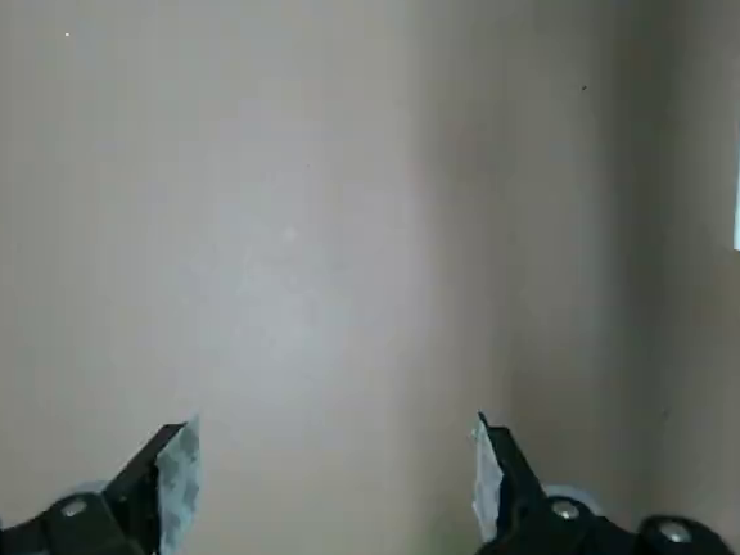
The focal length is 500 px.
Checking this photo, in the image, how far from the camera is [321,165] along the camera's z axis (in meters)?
0.535

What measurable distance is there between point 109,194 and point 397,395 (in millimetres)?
398

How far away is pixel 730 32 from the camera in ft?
1.644

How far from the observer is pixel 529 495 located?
105 mm

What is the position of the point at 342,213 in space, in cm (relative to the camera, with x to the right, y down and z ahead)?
(-3.0, -7.0, 54.6)

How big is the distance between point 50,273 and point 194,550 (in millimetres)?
396

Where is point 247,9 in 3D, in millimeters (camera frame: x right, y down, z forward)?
(-125, -273, 500)

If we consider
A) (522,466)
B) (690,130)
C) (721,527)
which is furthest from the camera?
(721,527)

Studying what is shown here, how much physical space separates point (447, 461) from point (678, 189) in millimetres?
408

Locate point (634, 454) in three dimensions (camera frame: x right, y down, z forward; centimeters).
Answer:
(32.2, 21.6, 60.9)

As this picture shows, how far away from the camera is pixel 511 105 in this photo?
1.704 feet

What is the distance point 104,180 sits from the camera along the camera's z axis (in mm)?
540

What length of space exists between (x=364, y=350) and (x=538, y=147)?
29.6 centimetres

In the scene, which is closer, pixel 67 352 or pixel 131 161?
pixel 131 161

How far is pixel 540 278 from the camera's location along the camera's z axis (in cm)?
56.1

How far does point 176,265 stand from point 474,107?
37.0 centimetres

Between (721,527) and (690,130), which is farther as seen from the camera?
(721,527)

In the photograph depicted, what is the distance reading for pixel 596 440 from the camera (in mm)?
605

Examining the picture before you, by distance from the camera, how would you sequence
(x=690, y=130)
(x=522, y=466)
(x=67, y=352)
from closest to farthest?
(x=522, y=466)
(x=690, y=130)
(x=67, y=352)

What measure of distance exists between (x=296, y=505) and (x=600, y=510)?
0.383 m

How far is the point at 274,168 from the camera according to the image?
536 millimetres

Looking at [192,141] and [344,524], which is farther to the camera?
[344,524]

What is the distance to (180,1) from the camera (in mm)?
498
